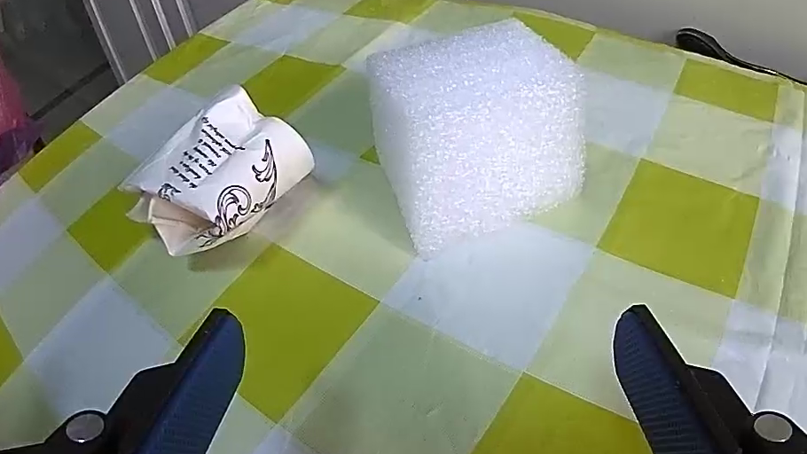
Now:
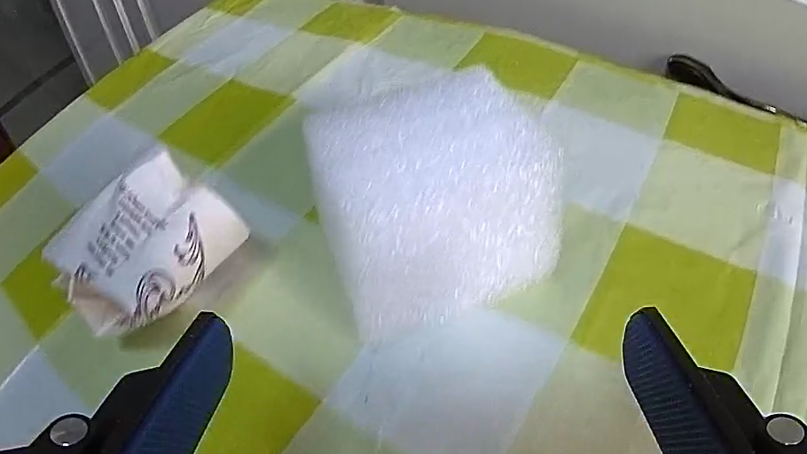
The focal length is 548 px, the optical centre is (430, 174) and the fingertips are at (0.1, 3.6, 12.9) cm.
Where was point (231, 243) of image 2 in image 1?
[299, 171]
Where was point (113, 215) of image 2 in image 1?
[195, 141]
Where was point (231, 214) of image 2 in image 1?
[300, 144]
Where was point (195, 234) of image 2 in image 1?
[270, 157]
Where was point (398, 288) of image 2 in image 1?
[449, 202]
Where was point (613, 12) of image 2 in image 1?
out of view
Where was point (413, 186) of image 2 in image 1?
[464, 99]
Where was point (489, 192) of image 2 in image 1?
[526, 108]
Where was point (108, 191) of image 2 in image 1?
[187, 127]
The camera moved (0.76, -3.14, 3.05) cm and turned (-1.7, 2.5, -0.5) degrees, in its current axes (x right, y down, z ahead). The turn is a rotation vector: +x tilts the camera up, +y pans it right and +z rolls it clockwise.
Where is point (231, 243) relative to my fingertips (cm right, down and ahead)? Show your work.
Match in image 1: (299, 171)
Lens distortion: small
Without the rotation = (299, 171) rotated by (1.7, -2.5, 0.5) degrees = (273, 153)
Parallax in y = 153 - 243 = -90 px
Pixels from centre = 153 - 174 = -21 px
Depth = (focal length * move down - pixels from centre * move ahead) / parallax = (548 * (-3.14) - (-21) * 3.05) / (-90) = (-1720.72 - (-64.05)) / (-90) = -1656.67 / (-90) = 18.4 cm
Right of the camera: about -7.0 cm
Down from the camera: about 2.5 cm
From the fingertips = (right, down, depth) - fingertips = (-7.0, 2.5, 18.4) - (0.1, 3.6, 12.9) = (-7.1, -1.1, 5.5) cm
Would the fingertips close on that exact spot? no
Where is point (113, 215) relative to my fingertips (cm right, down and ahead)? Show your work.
Match in image 1: (195, 141)
Lens distortion: too large to triangulate
Estimated depth: about 15.5 cm
Right of the camera: about -10.3 cm
Down from the camera: about 1.3 cm
From the fingertips = (right, down, depth) - fingertips = (-10.3, 1.3, 15.5) - (0.1, 3.6, 12.9) = (-10.4, -2.3, 2.6) cm
Would the fingertips close on that exact spot? no
